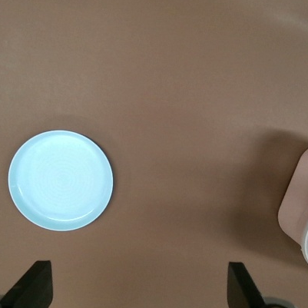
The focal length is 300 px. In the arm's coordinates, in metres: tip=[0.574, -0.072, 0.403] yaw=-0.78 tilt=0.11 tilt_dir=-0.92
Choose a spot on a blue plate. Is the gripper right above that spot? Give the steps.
Blue plate: pixel (60, 180)
Where the gripper would land: (129, 177)
Offset right in the image ≈ -0.126 m
Offset up in the image ≈ -0.001 m
Image right, in the arm's axes = (cos(yaw), sin(yaw)) = (cos(-0.78), sin(-0.78)) = (0.711, -0.703)
Image up, in the arm's axes = (-sin(yaw), cos(yaw)) = (0.703, 0.711)
Move = offset right × image right + offset up × image up = -0.126 × (0.711, -0.703) + (-0.001) × (0.703, 0.711) = (-0.090, 0.088) m
Goal = tip + move = (0.574, -0.072) + (-0.090, 0.088) = (0.484, 0.016) m
Length of the move = √((-0.090)² + 0.088²) = 0.126 m
Lined up (within 0.02 m)? 0.126 ≥ 0.02, so no
